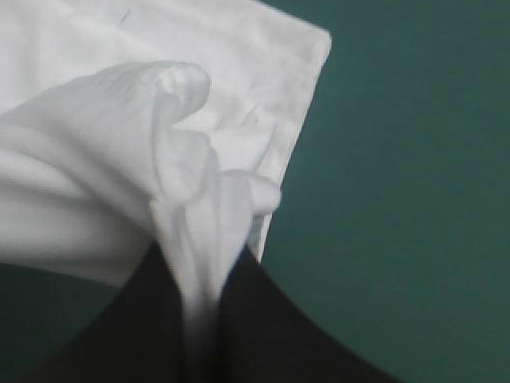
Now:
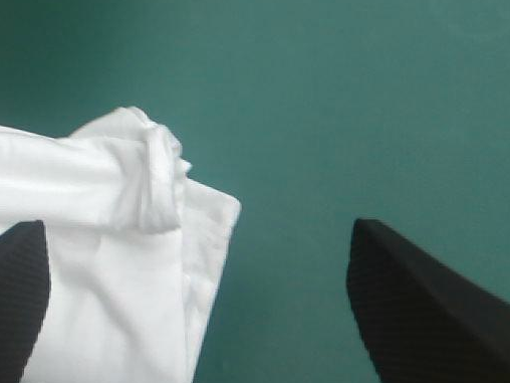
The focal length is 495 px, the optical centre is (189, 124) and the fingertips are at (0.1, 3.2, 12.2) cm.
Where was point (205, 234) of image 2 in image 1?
[291, 73]
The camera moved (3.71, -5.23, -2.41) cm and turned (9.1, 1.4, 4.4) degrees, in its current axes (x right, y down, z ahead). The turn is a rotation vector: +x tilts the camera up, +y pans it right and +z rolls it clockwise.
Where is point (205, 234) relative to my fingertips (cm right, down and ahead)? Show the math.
In image 1: (291, 73)
Lens distortion: small
With the camera's turn undone = (291, 73) rotated by (-9.1, -1.4, -4.4) degrees = (277, 145)
Shift in y = 145 - 234 = -89 px
Pixels from centre = 145 - 124 = 21 px
Depth = (focal length · move down - pixels from centre · move ahead) / shift = (495 · (-5.23) - 21 · (-2.41)) / (-89) = (-2588.85 - (-50.61)) / (-89) = -2538.24 / (-89) = 28.5 cm
Right of the camera = (x - centre x) · depth / focal length = (205 - 189) · 28.5 / 495 = 0.9 cm
Down from the camera = (y - centre y) · depth / focal length = (234 - 124) · 28.5 / 495 = 6.3 cm
From the fingertips = (right, down, depth) - fingertips = (0.9, 6.3, 28.5) - (0.1, 3.2, 12.2) = (0.8, 3.1, 16.3) cm
Is that point where the fingertips would close? no
